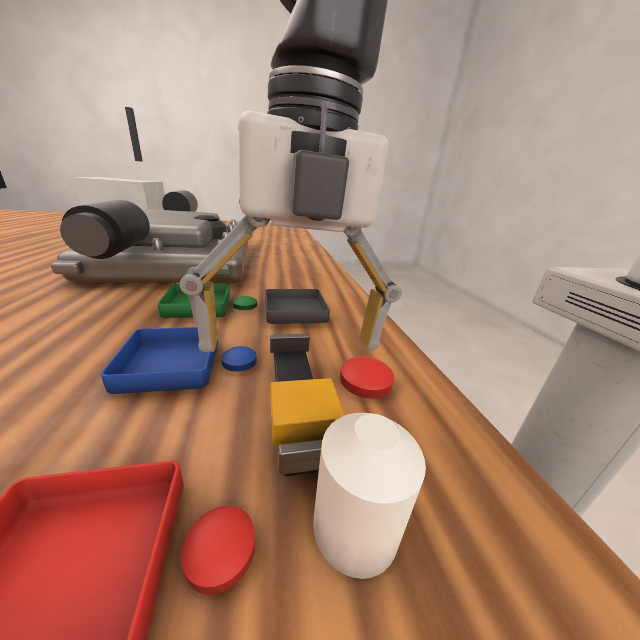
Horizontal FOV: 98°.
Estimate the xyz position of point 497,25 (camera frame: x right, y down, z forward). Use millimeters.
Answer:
(1719, -2852, 2678)

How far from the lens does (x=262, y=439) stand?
0.280 meters

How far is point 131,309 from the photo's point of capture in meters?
0.516

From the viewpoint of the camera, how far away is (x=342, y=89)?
164 millimetres

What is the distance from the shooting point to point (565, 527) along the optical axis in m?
0.226

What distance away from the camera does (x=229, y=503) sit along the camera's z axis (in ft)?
0.731

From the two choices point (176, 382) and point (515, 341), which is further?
point (515, 341)

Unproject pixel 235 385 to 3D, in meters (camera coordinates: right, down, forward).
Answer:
(-0.107, 0.083, 0.349)

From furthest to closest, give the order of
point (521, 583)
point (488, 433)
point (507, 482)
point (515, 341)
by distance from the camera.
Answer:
point (515, 341)
point (488, 433)
point (507, 482)
point (521, 583)

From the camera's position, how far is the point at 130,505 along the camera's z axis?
0.213m

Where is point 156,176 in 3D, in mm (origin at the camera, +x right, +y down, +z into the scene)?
(-1812, -1591, 3066)

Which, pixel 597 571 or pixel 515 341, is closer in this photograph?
pixel 597 571

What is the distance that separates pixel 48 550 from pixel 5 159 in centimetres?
430.0

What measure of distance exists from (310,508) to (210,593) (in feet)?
0.267

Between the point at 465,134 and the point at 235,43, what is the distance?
2579 millimetres

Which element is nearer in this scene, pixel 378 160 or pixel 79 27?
pixel 378 160

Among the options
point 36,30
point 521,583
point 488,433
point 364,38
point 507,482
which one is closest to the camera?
point 364,38

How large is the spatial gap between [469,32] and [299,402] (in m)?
4.568

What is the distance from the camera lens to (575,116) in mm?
2040

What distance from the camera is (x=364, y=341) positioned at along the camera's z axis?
0.930 feet

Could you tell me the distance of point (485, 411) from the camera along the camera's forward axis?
1.440 metres

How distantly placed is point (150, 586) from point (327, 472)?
119 mm

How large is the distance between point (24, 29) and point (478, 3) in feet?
14.235
